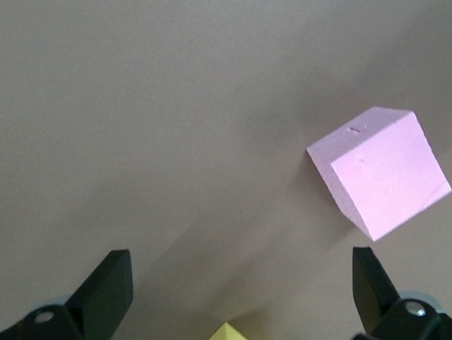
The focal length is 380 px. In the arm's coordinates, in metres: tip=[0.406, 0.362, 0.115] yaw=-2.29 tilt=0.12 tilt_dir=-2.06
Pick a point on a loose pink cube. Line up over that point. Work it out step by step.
Loose pink cube: pixel (381, 172)
Going straight down, the gripper lands at: (233, 182)
Offset right in the picture ≈ 0.093 m
Offset up in the picture ≈ 0.017 m
Picture right, in the arm's axes = (cos(yaw), sin(yaw)) = (cos(-2.29), sin(-2.29)) = (-0.659, -0.752)
Picture up, in the arm's axes = (-sin(yaw), cos(yaw)) = (0.752, -0.659)
Move = offset right * picture right + offset up * picture up = 0.093 * (-0.659, -0.752) + 0.017 * (0.752, -0.659) = (-0.049, -0.081) m
Goal = tip + move = (0.406, 0.362) + (-0.049, -0.081) = (0.357, 0.281) m
Distance to move = sqrt((-0.049)^2 + (-0.081)^2) = 0.095 m
Lined up already (within 0.02 m)? 0.095 >= 0.02, so no
